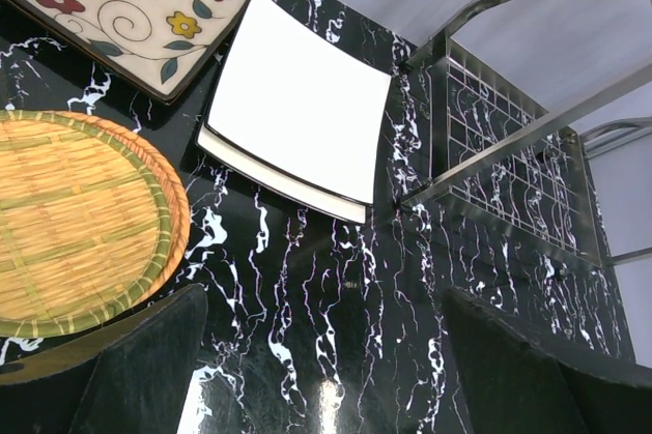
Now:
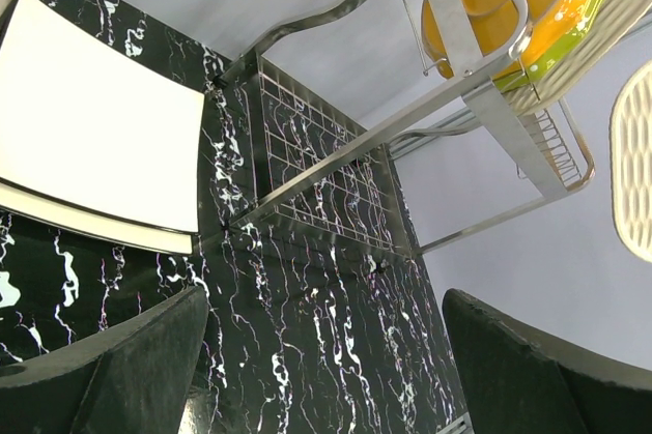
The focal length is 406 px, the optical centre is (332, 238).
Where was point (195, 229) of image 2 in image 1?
[370, 201]
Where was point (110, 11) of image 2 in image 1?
[317, 5]
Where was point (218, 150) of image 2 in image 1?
[397, 132]
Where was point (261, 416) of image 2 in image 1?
[412, 396]
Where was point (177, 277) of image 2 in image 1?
[349, 244]
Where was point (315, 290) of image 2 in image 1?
[482, 284]
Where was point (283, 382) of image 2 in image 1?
[437, 369]
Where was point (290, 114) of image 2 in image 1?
[474, 100]
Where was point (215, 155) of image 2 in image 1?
[394, 137]
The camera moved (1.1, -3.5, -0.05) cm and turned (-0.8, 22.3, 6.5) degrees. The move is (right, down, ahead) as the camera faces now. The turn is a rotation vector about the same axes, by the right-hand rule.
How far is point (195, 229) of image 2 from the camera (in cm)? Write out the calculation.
Same point in image 1: (370, 201)
Lens distortion: small
With the camera's turn undone = (370, 201) rotated by (0.8, -22.3, -6.5) degrees = (203, 199)
Parallax in y = 199 - 229 = -30 px
Pixels from centre = 199 - 238 = -39 px
Depth = (focal length · move down - pixels from centre · move ahead) / parallax = (406 · (-3.5) - (-39) · (-0.05)) / (-30) = (-1421 - 1.95) / (-30) = -1422.95 / (-30) = 47.4 cm
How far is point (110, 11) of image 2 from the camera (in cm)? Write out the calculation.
Same point in image 1: (317, 5)
Lens distortion: small
With the camera's turn undone = (317, 5) rotated by (0.8, -22.3, -6.5) degrees = (115, -16)
Parallax in y = -16 - 11 = -27 px
Pixels from centre = -16 - 238 = -254 px
Depth = (focal length · move down - pixels from centre · move ahead) / parallax = (406 · (-3.5) - (-254) · (-0.05)) / (-27) = (-1421 - 12.7) / (-27) = -1433.7 / (-27) = 53.1 cm
